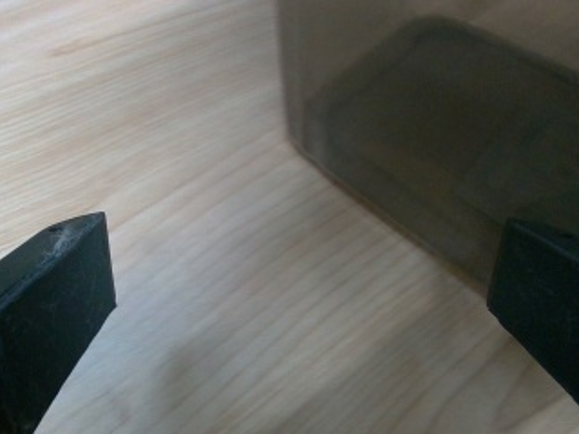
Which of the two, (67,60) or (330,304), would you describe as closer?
(330,304)

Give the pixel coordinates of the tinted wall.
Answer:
(460, 136)

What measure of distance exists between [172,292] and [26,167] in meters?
0.08

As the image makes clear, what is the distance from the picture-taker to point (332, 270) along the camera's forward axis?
0.14 meters

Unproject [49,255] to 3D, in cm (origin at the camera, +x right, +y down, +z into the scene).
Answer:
(-4.1, 0.7, 6.4)

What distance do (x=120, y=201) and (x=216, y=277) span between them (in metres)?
0.05

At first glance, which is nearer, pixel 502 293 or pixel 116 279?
pixel 502 293

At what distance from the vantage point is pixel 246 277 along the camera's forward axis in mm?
132

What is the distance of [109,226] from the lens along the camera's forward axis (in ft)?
0.45

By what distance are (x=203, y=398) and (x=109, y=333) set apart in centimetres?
3.6

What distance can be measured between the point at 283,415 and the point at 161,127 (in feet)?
0.39

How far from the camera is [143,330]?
0.12 meters

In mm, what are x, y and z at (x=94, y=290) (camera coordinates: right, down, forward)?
(-39, 15, 76)

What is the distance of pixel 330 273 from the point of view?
5.27 inches

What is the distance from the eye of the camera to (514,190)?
0.323 feet

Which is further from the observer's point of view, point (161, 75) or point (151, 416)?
point (161, 75)

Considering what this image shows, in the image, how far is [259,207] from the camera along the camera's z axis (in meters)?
0.15

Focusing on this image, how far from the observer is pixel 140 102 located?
0.555 ft
